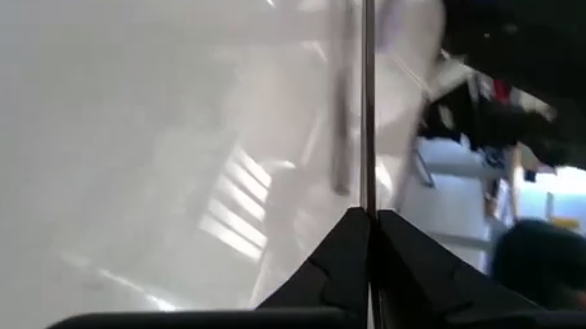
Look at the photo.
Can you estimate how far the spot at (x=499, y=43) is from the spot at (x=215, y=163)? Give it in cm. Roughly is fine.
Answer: Approx. 13 centimeters.
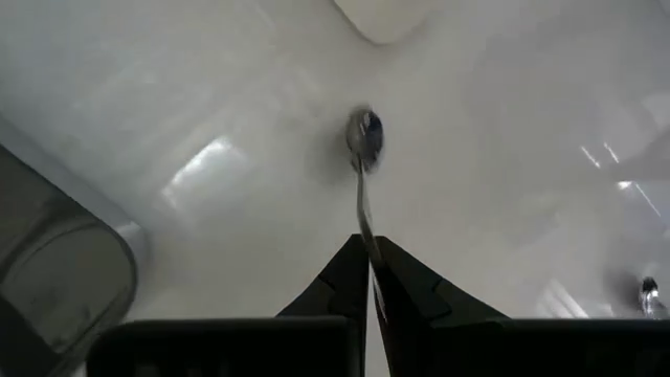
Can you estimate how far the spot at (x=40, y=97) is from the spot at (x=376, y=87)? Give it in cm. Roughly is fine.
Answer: Approx. 21 centimeters.
